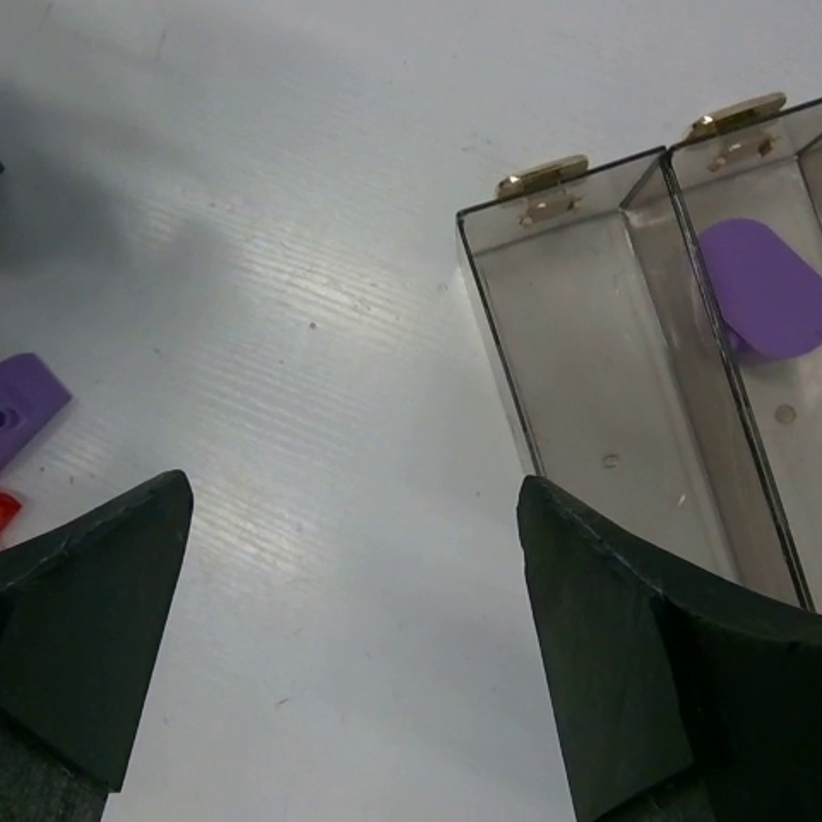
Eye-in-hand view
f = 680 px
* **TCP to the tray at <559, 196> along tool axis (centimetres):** 15.7
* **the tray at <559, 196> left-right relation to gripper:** right
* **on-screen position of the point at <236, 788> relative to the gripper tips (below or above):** below
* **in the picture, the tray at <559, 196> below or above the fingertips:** above
